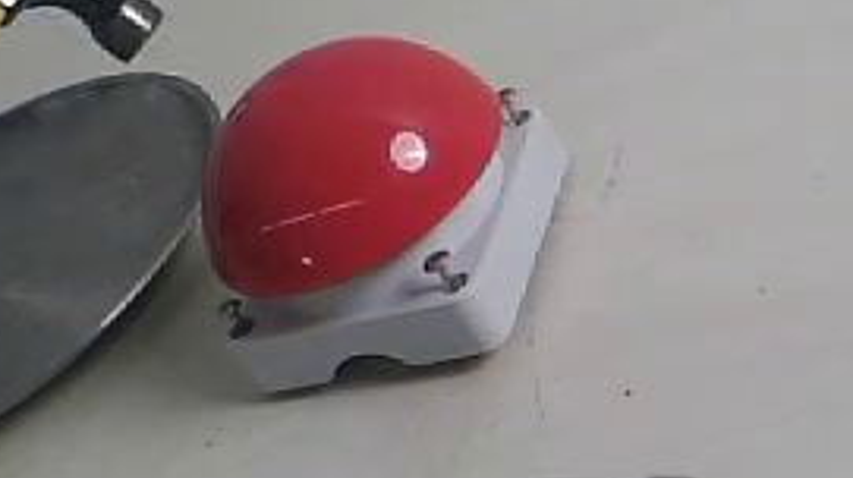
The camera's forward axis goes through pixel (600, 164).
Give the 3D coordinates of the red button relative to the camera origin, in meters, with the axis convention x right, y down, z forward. -0.064, -0.006, 0.410
